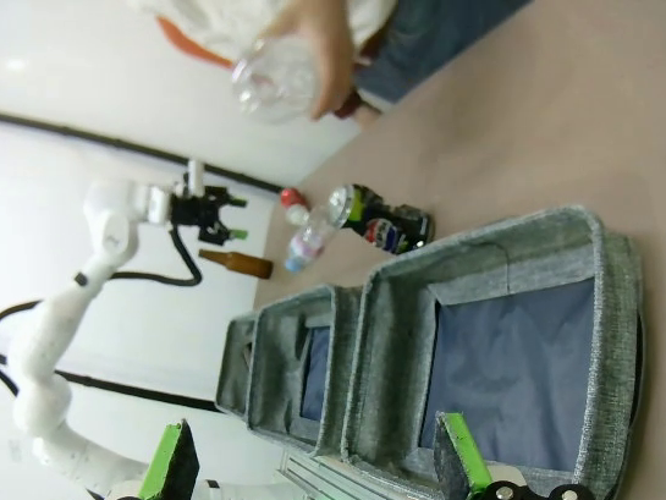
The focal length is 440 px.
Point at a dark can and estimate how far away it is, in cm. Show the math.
Pixel: (400, 229)
Endpoints: (370, 242), (386, 205)
Span in pixels = sqrt((386 - 370)^2 + (242 - 205)^2) = 40 px
Real span: about 5.0 cm
Distance from the camera = focal length * real span / span in pixels = 440 * 5.0 / 40 = 55.0 cm
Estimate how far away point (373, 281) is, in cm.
48.3
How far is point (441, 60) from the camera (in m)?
0.613
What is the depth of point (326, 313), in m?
0.727
